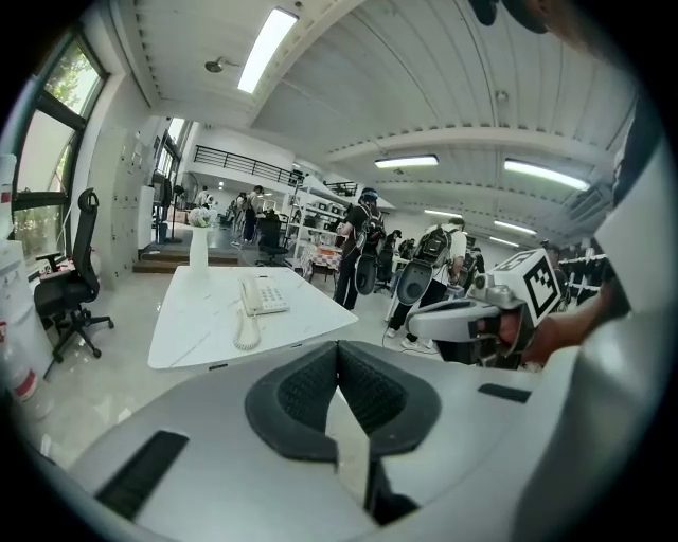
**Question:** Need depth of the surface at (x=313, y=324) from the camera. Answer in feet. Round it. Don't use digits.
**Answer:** Two feet

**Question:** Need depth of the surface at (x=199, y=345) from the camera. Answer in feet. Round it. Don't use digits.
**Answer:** One foot

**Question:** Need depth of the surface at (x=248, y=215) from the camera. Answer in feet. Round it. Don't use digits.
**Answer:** Thirteen feet

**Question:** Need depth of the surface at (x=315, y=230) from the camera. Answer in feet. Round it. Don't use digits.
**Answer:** Eleven feet

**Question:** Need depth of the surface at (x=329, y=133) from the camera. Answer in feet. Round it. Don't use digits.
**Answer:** Eight feet

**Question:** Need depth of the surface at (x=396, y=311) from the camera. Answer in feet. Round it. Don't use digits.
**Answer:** Six feet

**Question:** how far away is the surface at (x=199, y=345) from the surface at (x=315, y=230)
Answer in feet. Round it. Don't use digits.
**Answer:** Eleven feet

